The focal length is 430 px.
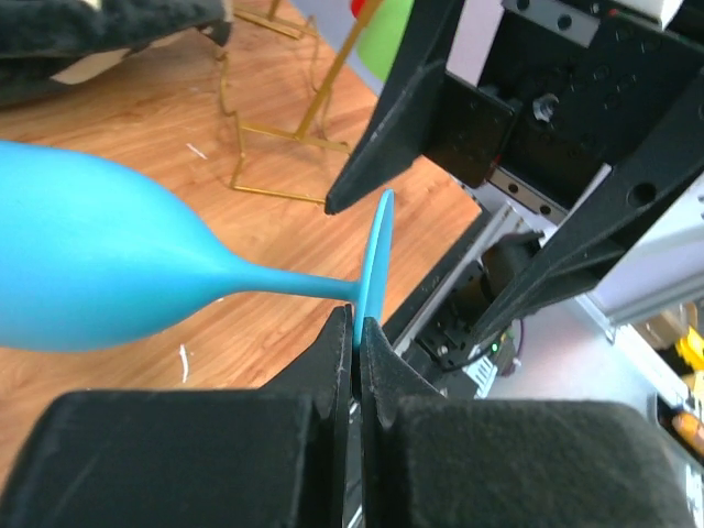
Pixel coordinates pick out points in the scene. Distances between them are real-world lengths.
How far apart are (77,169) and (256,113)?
470 mm

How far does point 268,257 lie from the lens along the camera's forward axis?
1.554ft

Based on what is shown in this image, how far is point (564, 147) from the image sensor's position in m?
0.199

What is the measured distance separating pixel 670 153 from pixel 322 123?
54.4 centimetres

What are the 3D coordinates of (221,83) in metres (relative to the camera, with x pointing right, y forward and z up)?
(-0.180, 0.560, 0.243)

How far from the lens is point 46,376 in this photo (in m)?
0.319

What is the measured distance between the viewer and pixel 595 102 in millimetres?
171

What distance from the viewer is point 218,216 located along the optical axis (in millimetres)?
466

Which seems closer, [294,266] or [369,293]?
[369,293]

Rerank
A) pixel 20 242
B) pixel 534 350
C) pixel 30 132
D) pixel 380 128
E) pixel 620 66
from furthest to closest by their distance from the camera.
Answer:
pixel 534 350, pixel 30 132, pixel 380 128, pixel 620 66, pixel 20 242

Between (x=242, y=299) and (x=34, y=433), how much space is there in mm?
412

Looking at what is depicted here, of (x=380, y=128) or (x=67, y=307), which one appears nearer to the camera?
(x=67, y=307)

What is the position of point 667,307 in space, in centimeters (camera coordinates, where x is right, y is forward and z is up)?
(53.0, 72.9, -6.8)

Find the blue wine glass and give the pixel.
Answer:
[99, 268]

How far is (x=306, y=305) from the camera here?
47.0cm

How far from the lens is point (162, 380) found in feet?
1.180

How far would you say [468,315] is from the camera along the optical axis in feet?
1.815
